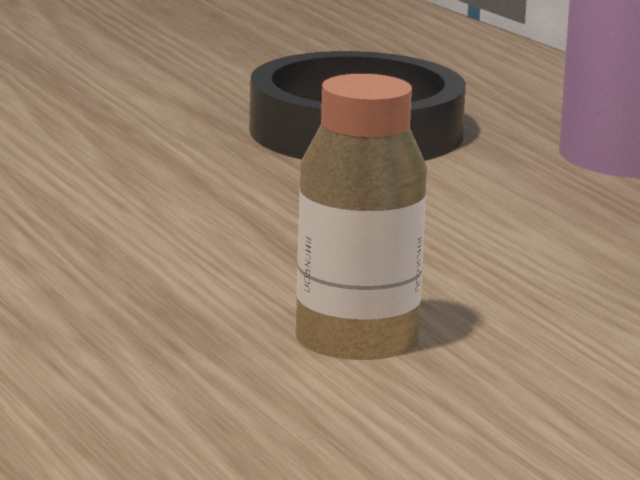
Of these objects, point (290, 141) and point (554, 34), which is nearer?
point (290, 141)

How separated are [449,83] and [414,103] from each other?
1.41 inches

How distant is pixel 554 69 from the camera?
1.162 metres

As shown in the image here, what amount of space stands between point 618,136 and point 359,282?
236mm

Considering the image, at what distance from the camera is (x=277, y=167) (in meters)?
1.008

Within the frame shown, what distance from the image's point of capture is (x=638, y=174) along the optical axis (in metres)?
1.009

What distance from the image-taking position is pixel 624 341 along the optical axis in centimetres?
83.9

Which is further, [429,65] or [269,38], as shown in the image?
[269,38]

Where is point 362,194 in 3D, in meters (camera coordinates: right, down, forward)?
(0.014, -0.015, 0.796)

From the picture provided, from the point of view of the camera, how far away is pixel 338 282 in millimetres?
808

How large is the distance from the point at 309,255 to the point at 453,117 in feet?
0.765

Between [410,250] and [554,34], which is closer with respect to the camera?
[410,250]

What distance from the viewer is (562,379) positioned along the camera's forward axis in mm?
806

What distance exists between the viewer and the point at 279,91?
1029mm

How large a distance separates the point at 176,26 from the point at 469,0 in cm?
15.4

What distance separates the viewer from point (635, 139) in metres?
1.004

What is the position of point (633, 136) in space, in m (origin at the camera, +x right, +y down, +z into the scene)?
(0.131, -0.043, 1.004)

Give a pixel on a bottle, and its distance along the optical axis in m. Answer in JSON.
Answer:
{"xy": [361, 223], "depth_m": 0.799}
